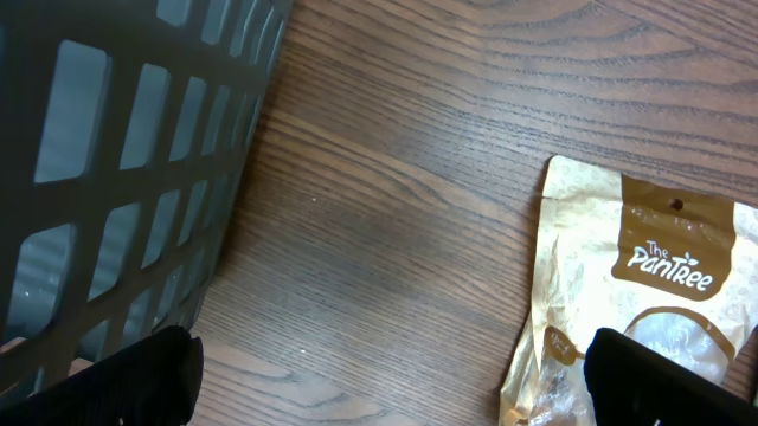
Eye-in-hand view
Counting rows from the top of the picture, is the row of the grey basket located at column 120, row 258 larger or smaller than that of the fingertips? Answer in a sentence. The row number is smaller for the grey basket located at column 120, row 258.
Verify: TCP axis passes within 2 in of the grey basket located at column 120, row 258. no
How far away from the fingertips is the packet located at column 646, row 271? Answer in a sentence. Measured at the fingertips, my distance to the packet located at column 646, row 271 is 0.207 m.
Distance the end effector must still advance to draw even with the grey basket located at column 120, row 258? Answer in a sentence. Moving straight along its axis, the tool tip reaches the level of the grey basket located at column 120, row 258 after 0.032 m.
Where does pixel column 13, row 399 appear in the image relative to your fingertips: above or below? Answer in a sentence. In the image, pixel column 13, row 399 is below the fingertips.
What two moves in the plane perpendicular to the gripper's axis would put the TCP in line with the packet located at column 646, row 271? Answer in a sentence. Move the gripper 0.159 m to the right and 0.059 m down.
